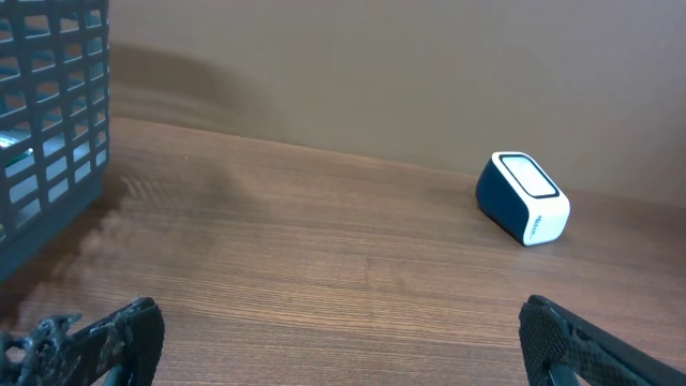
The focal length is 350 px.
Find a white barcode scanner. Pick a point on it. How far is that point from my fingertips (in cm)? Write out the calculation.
Where the fingertips would meet: at (340, 316), depth ≈ 9.5 cm
White barcode scanner: at (522, 199), depth ≈ 45.3 cm
Forward = object depth - fingertip depth = 45.3 - 9.5 = 35.8 cm
Right of the fingertips ≈ 23.4 cm
Down from the fingertips ≈ -2.5 cm
Straight-line distance = √(forward² + right² + down²) = √(35.8² + 23.4² + (-2.5)²) = 42.8 cm
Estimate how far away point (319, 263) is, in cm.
35.9
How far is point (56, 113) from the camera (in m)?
0.293
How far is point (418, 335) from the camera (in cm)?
30.5
